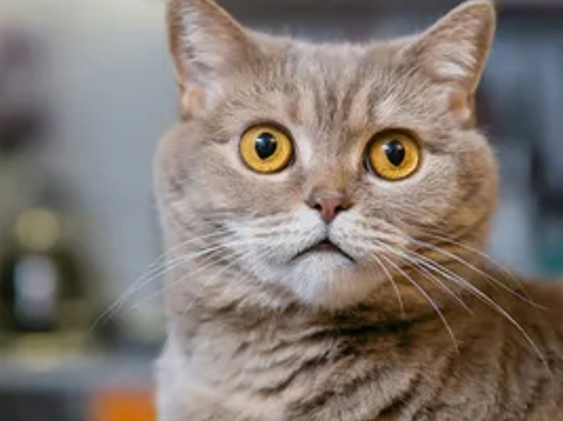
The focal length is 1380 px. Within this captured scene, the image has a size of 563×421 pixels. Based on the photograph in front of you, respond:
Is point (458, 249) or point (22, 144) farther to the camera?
point (22, 144)

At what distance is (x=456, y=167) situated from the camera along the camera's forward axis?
3.08 ft

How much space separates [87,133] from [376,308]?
1889 mm

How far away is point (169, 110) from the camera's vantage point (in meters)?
2.75

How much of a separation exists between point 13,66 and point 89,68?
0.15m

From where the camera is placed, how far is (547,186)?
255 centimetres

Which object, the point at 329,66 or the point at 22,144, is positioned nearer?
the point at 329,66

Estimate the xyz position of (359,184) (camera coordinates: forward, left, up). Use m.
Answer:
(0.90, -0.05, 0.02)

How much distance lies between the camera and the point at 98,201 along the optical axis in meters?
2.76

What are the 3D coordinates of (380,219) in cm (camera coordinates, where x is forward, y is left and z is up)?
(88, -6, -1)

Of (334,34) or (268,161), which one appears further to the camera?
(334,34)

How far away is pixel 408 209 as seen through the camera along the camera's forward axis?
0.90m

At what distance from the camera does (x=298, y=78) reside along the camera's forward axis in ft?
3.08

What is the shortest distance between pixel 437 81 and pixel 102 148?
1.88 metres

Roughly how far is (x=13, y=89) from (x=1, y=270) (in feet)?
1.32

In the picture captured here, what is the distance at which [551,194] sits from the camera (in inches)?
99.0

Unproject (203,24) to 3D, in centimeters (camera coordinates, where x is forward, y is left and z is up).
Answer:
(94, 5, 13)

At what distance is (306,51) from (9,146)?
6.18 ft

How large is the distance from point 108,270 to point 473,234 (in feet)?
6.04

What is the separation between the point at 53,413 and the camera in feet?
7.23

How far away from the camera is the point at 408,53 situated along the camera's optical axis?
944mm
